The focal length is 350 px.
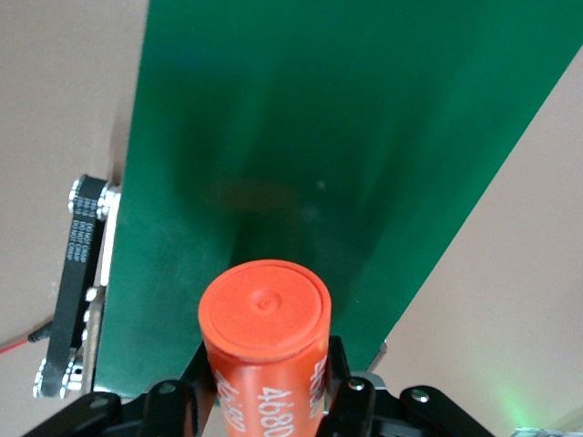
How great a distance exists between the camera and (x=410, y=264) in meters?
0.171

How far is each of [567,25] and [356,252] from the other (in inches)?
4.49

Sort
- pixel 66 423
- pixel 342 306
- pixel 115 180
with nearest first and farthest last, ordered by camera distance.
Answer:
pixel 66 423, pixel 342 306, pixel 115 180

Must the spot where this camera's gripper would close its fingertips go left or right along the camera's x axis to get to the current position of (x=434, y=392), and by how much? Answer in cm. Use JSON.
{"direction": "right", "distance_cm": 5.3}

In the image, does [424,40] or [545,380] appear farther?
[545,380]

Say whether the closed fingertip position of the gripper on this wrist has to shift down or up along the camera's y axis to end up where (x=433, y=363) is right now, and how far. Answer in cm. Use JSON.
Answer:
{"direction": "down", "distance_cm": 7.2}

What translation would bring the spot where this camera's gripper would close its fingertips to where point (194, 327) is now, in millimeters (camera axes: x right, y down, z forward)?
(-40, -10, 12)

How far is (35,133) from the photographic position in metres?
0.185

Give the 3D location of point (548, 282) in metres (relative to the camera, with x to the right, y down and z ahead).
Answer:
(0.217, 0.051, 0.298)

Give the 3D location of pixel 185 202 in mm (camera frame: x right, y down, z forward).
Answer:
(-44, -8, 142)

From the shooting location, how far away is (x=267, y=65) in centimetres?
12.0

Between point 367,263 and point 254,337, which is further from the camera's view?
point 367,263

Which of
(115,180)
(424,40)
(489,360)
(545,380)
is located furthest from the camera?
(545,380)

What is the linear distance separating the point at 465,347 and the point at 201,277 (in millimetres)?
277

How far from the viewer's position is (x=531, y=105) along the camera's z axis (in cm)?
13.6

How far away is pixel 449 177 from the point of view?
0.149 meters

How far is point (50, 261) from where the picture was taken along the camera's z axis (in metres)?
0.225

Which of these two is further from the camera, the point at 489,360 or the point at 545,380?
the point at 545,380

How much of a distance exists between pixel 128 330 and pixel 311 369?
10.2cm

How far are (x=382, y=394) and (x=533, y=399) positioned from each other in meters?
0.388

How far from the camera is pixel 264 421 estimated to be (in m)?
0.128

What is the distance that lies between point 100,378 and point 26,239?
0.099m

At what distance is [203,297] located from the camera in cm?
12.6

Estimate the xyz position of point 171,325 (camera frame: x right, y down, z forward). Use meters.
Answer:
(-0.061, 0.051, 0.174)

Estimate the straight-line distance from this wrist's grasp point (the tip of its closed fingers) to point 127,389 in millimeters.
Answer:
92

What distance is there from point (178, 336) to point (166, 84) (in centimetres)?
12.1

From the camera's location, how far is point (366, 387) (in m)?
0.114
